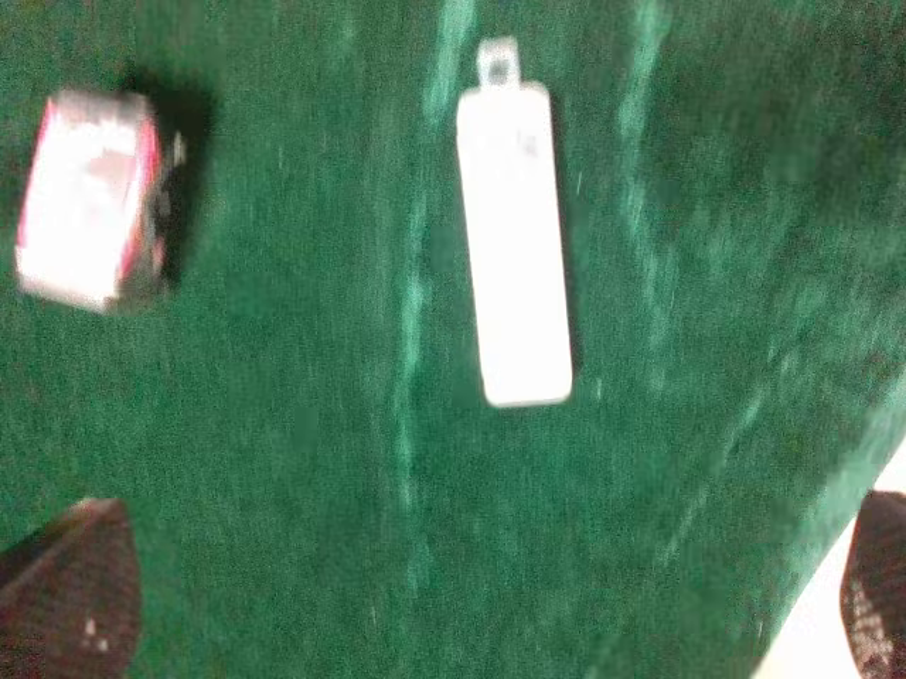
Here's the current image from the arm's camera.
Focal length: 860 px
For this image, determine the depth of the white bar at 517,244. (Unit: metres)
0.352 m
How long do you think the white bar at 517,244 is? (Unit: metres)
0.150 m
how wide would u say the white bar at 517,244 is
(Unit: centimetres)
3.9 cm
